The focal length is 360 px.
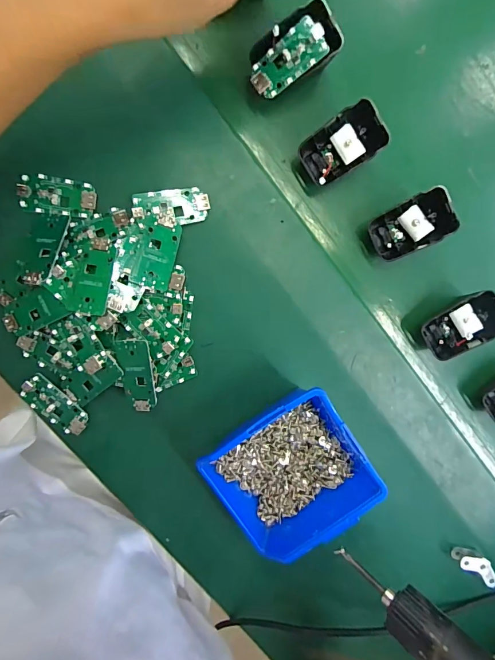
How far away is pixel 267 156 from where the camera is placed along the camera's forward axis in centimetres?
32.4

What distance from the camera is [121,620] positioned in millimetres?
216

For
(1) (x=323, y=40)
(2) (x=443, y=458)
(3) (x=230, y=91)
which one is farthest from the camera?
(2) (x=443, y=458)

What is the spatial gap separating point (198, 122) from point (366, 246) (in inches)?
7.44

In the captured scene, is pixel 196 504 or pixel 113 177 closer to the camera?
pixel 113 177

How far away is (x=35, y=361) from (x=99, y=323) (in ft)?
0.26

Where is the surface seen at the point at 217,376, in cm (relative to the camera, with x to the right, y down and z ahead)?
(-2.8, 4.3, 33.6)

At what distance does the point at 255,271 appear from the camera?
0.32 metres

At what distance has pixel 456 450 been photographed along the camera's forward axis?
364mm

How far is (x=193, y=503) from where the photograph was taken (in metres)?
0.36

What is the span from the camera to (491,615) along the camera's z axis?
1.301 ft

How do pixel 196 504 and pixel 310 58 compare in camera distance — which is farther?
pixel 196 504

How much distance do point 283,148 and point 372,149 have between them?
0.08m

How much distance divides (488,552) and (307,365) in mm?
284

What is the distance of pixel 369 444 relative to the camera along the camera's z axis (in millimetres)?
359

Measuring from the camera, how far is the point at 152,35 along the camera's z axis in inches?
8.64

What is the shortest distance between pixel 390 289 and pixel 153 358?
0.765 ft

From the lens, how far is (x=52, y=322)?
0.30m

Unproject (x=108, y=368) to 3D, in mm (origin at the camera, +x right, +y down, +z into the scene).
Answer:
(-118, 32, 305)

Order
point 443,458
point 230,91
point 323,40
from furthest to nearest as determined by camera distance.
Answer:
point 443,458
point 230,91
point 323,40

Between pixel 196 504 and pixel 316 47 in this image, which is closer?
pixel 316 47

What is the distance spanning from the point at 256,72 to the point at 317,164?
0.290 ft

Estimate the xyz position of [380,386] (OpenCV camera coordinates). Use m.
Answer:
(0.128, 0.054, 0.346)
